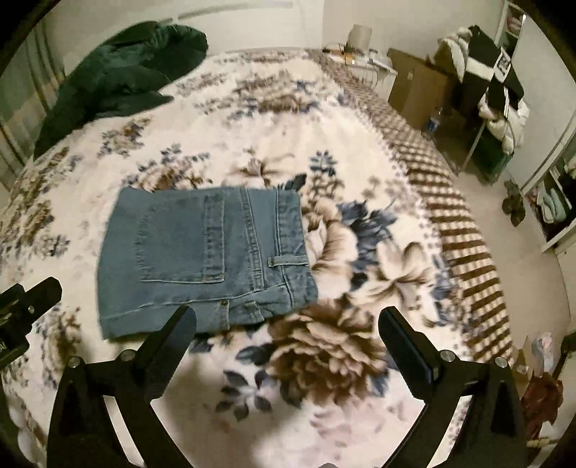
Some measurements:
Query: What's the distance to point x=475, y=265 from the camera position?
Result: I'd say 38.8 centimetres.
